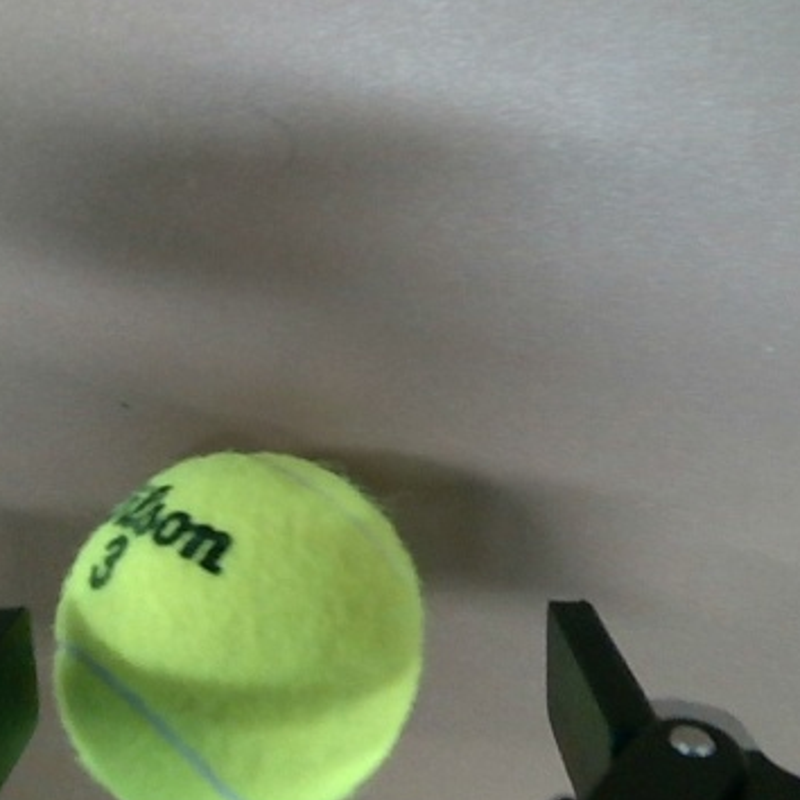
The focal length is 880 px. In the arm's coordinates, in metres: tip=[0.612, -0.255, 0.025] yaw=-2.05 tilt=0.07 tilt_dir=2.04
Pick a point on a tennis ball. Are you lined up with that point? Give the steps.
Tennis ball: pixel (238, 622)
Where the gripper would land: (293, 644)
Error right in the image: about -0.007 m
Error up in the image: about 0.016 m
Image right, in the arm's axes = (cos(yaw), sin(yaw)) = (cos(-2.05), sin(-2.05)) = (-0.461, -0.887)
Image up, in the arm's axes = (-sin(yaw), cos(yaw)) = (0.887, -0.461)
Move = error right * image right + error up * image up = -0.007 * (-0.461, -0.887) + 0.016 * (0.887, -0.461) = (0.017, -0.001) m
Goal = tip + move = (0.612, -0.255) + (0.017, -0.001) = (0.629, -0.256) m
Length of the move = sqrt(0.017^2 + (-0.001)^2) = 0.017 m
Lined up (within 0.02 m)? 0.017 < 0.02, so yes
